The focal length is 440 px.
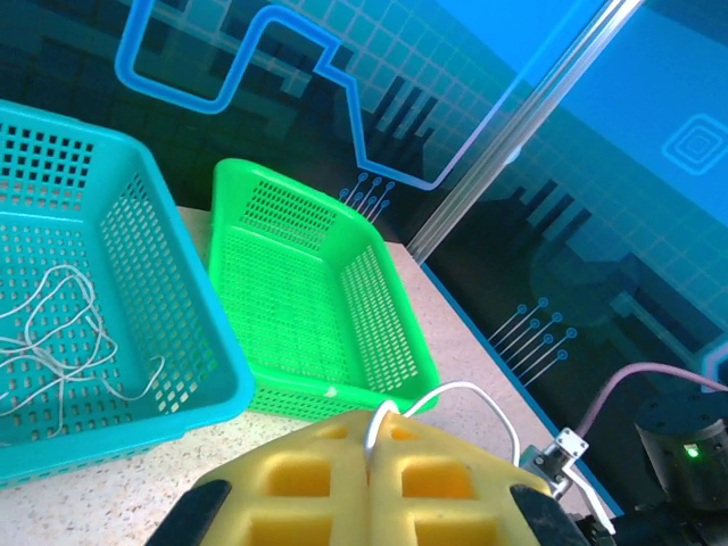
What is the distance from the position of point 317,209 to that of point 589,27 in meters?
0.571

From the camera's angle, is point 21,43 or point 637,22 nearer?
point 21,43

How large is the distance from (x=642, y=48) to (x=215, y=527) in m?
0.925

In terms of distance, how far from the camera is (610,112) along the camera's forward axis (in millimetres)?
760

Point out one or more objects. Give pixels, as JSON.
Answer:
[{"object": "white cable", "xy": [462, 387]}]

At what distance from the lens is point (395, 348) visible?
1.773 ft

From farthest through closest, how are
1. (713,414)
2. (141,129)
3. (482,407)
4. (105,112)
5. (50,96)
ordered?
(482,407) > (141,129) > (105,112) > (50,96) > (713,414)

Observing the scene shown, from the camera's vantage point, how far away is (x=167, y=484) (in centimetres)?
34.3

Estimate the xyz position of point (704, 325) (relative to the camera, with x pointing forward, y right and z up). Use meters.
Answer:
(0.653, 0.508, -0.080)

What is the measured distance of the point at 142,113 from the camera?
1.666ft

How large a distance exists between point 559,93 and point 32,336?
86.5 cm

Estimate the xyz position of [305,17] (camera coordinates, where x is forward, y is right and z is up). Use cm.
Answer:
(52.4, -7.0, 30.4)

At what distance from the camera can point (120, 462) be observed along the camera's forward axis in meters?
0.335

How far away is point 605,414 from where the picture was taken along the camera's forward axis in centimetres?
73.4

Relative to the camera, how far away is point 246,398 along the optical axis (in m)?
0.312

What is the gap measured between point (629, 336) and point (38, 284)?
2.640 feet

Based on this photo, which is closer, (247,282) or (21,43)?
(21,43)

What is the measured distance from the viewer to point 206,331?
1.153 ft
